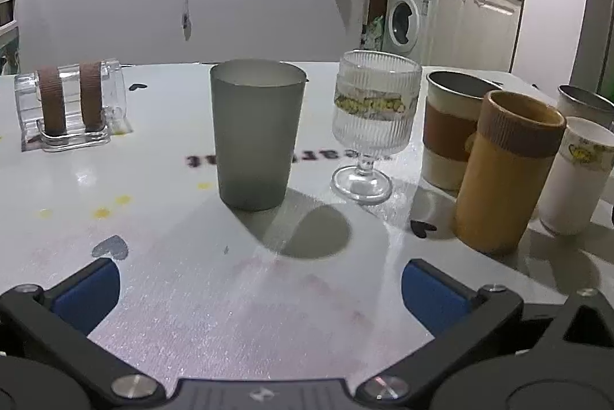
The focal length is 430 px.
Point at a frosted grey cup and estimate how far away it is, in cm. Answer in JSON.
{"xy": [256, 134], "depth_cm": 32.7}
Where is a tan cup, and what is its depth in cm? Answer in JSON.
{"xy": [505, 171], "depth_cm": 28.4}
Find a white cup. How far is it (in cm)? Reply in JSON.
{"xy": [573, 174], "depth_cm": 30.3}
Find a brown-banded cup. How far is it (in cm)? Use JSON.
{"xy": [457, 131], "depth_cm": 36.7}
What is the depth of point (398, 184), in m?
0.412
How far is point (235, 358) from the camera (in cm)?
23.0
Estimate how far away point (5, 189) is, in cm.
36.5
